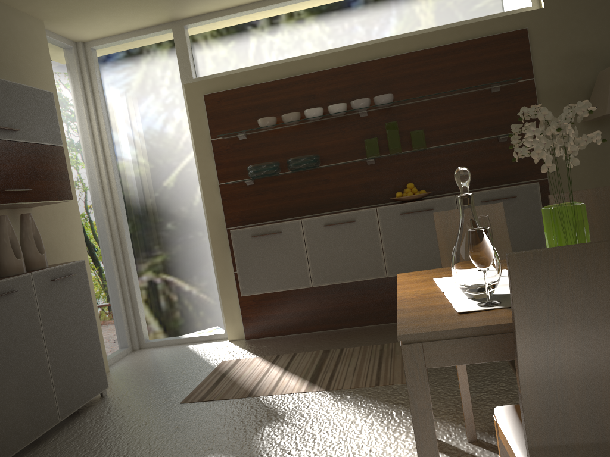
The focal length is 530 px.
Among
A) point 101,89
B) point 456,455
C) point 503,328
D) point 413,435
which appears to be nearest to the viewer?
point 503,328

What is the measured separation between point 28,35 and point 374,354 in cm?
364

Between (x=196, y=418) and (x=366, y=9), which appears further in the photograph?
(x=366, y=9)

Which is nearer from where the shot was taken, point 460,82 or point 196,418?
point 196,418

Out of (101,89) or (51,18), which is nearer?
(51,18)

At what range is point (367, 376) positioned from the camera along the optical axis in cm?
341

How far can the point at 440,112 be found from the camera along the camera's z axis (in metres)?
4.39

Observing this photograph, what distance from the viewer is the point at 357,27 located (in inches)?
181

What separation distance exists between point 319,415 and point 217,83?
3.07m

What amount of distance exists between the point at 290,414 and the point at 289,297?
5.86 ft

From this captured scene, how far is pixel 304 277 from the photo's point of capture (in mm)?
4348

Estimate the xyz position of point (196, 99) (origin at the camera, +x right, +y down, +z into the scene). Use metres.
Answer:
(-0.98, -1.17, 4.77)

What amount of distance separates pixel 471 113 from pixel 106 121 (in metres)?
3.36

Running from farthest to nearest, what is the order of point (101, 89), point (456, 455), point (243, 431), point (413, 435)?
point (101, 89) > point (243, 431) > point (413, 435) > point (456, 455)

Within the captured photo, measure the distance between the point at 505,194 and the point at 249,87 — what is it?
233cm

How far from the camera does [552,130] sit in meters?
1.67

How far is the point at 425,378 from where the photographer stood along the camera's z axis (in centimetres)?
145

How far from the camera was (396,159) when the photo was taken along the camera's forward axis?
4478mm

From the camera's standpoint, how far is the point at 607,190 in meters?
2.65

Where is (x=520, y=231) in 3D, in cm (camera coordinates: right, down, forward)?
(165, 2, 403)

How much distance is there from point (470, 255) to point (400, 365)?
82.3 inches

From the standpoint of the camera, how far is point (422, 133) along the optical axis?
4236mm

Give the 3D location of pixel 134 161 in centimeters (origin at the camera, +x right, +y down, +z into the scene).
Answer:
(-163, -64, 505)
